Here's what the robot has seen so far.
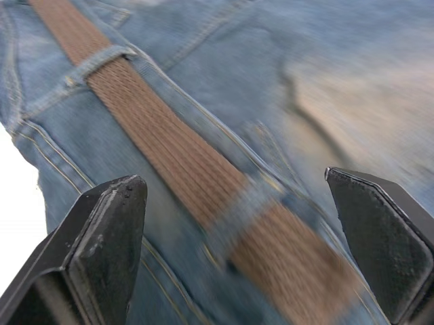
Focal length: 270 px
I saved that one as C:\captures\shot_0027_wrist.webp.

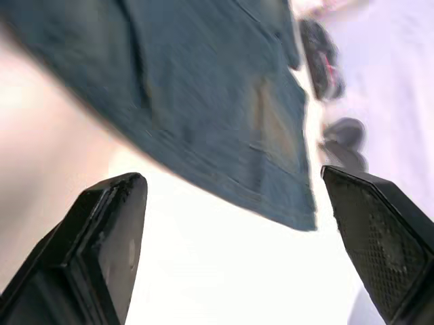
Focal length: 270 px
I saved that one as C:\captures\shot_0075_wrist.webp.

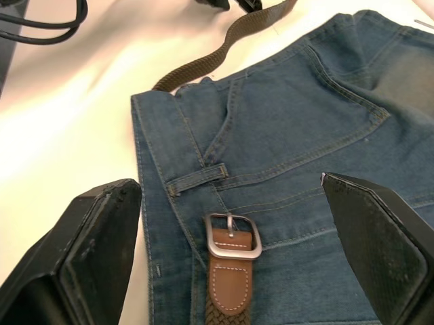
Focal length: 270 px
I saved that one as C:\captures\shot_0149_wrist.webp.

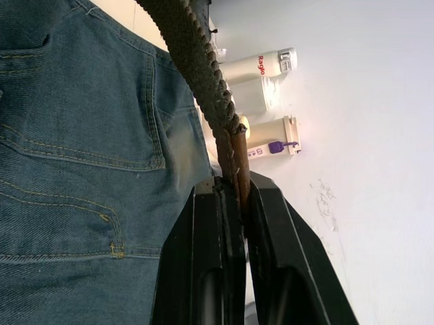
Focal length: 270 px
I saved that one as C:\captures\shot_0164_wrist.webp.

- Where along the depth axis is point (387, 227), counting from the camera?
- 0.551 m
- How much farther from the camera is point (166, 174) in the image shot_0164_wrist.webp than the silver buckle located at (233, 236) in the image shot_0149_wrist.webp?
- 0.123 m
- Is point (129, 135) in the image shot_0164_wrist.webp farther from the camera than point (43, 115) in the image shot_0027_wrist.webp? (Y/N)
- Y
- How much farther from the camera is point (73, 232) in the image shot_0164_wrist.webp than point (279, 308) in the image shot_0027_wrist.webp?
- 0.095 m
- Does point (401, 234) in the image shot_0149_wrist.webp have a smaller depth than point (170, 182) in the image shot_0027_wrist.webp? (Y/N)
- Y
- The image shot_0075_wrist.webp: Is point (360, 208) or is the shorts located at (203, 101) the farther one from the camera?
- the shorts located at (203, 101)
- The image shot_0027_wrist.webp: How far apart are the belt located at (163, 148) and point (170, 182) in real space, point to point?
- 0.019 m
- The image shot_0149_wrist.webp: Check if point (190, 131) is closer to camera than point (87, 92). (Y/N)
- Y
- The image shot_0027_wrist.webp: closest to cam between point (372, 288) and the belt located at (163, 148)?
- point (372, 288)
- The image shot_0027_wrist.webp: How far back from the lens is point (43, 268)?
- 0.054 m
